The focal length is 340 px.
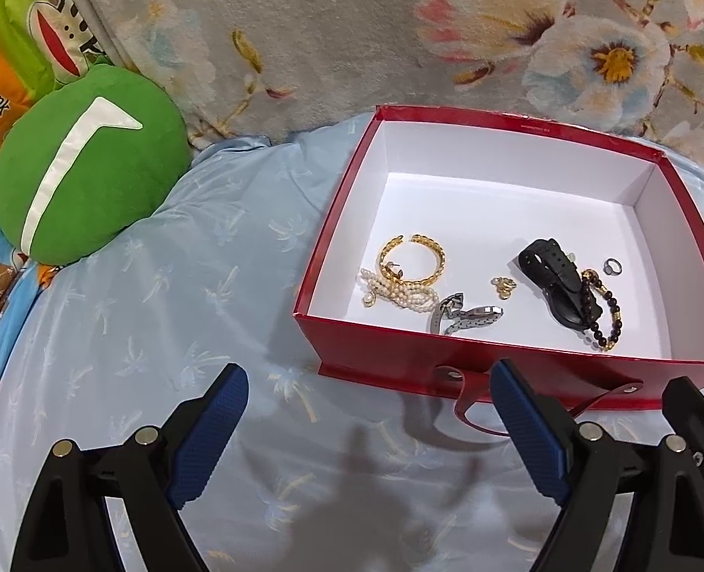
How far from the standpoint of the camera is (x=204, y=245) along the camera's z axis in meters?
0.367

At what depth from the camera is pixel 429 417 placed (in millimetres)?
228

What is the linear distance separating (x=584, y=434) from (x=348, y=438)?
18.6 cm

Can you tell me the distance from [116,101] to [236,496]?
21.11 inches

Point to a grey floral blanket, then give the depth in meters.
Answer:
[367, 22], 0.303 meters

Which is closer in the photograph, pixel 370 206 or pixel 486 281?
pixel 486 281

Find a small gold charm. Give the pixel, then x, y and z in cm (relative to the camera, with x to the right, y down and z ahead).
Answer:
[504, 287], at (13.3, 0.3, 27.4)

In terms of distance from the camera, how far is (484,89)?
0.360 metres

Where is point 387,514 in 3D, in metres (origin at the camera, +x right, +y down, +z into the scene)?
(0.022, 0.152, 0.187)

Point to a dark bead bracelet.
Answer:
(606,317)

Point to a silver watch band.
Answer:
[463, 318]

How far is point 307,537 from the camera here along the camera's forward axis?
0.594 ft

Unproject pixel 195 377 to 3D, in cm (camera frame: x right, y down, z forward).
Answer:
(-13.7, 8.0, 26.7)

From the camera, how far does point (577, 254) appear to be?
0.281 m

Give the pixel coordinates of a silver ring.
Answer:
(612, 267)

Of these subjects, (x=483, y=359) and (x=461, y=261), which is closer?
(x=483, y=359)

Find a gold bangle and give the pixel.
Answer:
(413,257)

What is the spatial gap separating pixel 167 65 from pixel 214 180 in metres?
0.207

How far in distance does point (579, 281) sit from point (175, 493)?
299mm

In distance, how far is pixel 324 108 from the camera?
427 millimetres

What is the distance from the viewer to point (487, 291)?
0.909ft

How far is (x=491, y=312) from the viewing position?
0.836 ft

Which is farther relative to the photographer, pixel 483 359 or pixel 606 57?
pixel 606 57
